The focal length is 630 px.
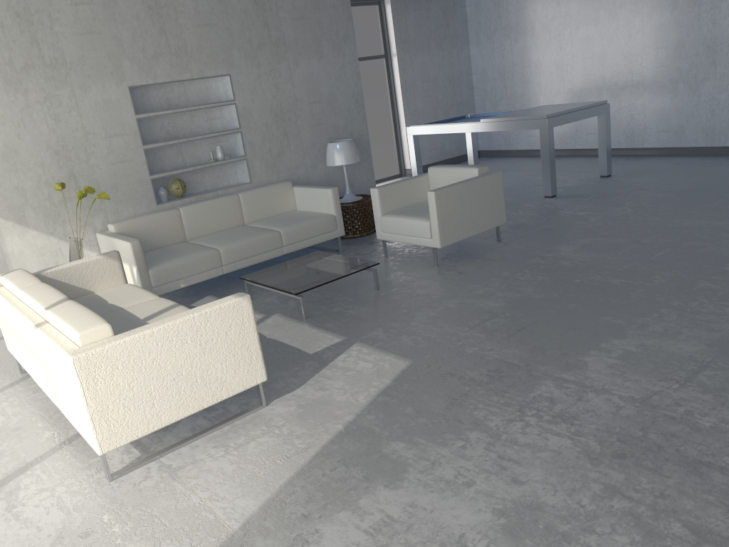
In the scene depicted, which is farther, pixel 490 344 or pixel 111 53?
pixel 111 53

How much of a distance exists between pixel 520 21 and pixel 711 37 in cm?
267

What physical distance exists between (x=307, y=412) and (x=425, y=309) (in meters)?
1.32

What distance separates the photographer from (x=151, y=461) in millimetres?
2744

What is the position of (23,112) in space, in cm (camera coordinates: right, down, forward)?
(-253, -120, 469)

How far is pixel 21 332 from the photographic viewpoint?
3.26 metres

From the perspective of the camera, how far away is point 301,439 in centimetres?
275

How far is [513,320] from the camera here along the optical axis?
12.0 feet

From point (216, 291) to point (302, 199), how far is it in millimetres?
1316

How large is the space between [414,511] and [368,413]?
28.8 inches

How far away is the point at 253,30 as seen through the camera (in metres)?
5.75

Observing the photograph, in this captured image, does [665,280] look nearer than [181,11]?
Yes

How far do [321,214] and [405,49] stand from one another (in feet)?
14.6

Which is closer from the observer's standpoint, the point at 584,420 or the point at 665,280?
the point at 584,420

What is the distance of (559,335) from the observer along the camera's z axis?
11.1 ft

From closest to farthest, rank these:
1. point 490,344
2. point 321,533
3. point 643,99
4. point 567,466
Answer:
1. point 321,533
2. point 567,466
3. point 490,344
4. point 643,99

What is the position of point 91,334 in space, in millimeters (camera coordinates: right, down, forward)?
(-1100, 245, 2543)

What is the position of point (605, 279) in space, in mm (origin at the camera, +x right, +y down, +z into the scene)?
(1559, 39, 4083)

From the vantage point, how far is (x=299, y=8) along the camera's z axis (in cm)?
601

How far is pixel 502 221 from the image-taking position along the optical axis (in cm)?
519

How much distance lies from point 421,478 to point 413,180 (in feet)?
11.2

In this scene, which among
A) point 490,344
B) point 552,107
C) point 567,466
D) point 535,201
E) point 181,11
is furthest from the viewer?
point 552,107

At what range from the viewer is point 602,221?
17.9 ft
